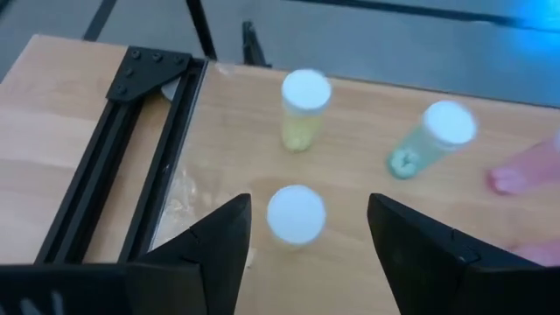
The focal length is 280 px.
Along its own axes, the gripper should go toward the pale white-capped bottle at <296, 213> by 0.4 centimetres to the left and 1.1 centimetres down.
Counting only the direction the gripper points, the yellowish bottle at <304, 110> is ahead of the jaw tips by 5.7 centimetres.
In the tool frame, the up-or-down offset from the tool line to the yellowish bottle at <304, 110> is 2.8 centimetres up.
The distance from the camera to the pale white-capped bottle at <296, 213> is 12.8 centimetres.
